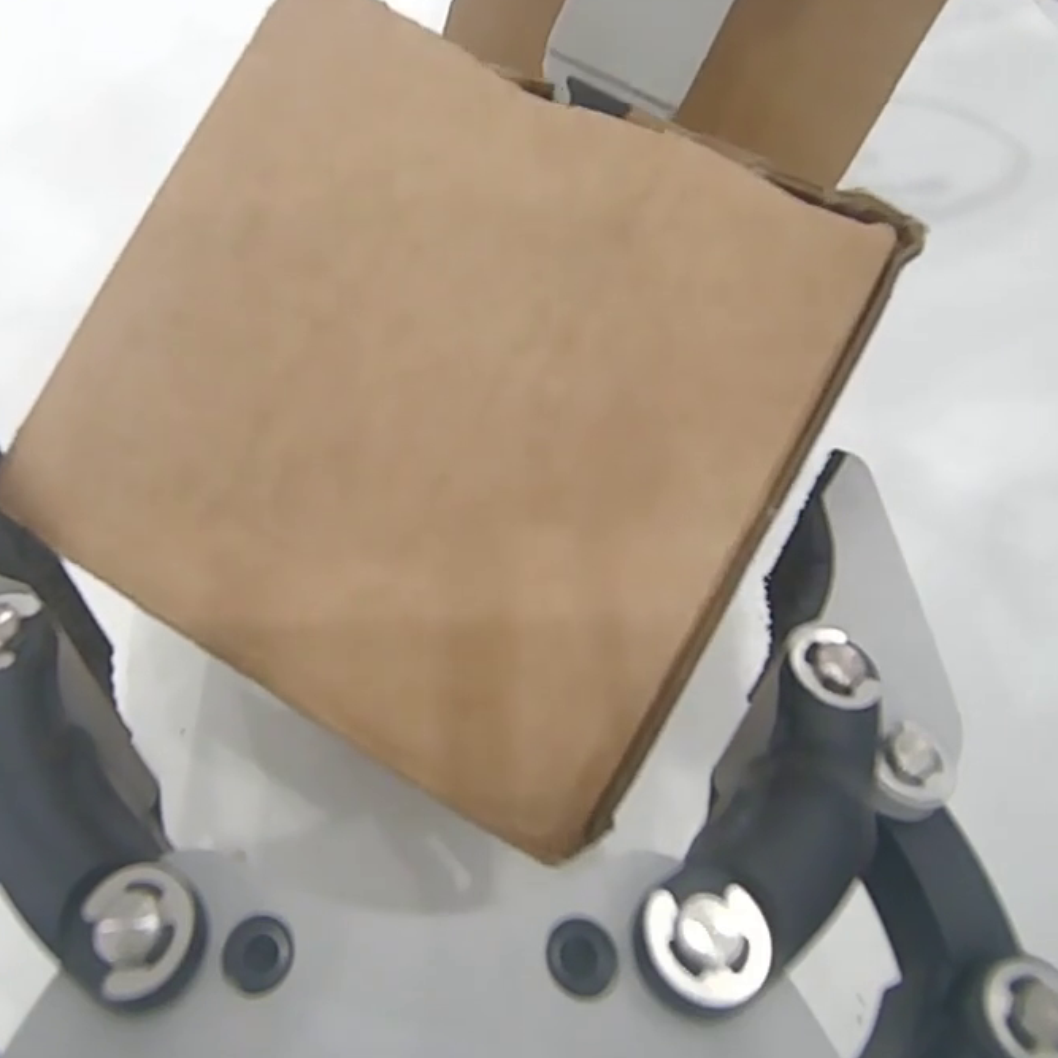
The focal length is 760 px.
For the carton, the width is 8.9 centimeters.
